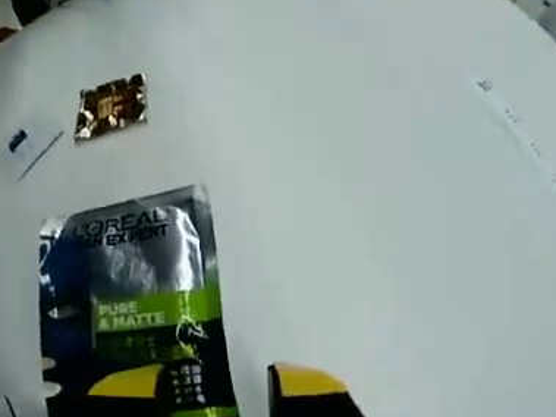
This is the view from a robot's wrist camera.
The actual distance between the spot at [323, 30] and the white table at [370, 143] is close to 145 mm.
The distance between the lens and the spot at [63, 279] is 148 mm.
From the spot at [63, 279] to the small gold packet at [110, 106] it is 143 mm.
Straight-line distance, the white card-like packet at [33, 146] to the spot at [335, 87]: 254 mm.
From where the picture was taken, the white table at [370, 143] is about 204 mm away.
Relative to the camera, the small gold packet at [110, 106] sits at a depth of 214 mm.
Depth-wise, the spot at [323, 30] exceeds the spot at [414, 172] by 72 mm.
